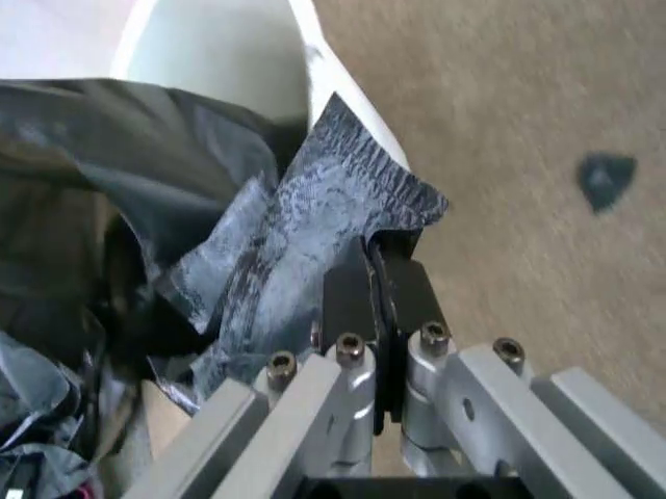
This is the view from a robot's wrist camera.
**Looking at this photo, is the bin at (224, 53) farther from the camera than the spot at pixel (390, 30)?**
nope

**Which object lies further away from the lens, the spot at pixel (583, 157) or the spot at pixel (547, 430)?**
spot at pixel (583, 157)

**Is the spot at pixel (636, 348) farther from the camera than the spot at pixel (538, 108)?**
nope

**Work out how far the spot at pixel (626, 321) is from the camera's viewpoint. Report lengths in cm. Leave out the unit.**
32.1

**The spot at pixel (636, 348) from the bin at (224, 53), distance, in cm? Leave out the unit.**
45.7

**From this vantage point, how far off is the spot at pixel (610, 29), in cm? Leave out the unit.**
34.0

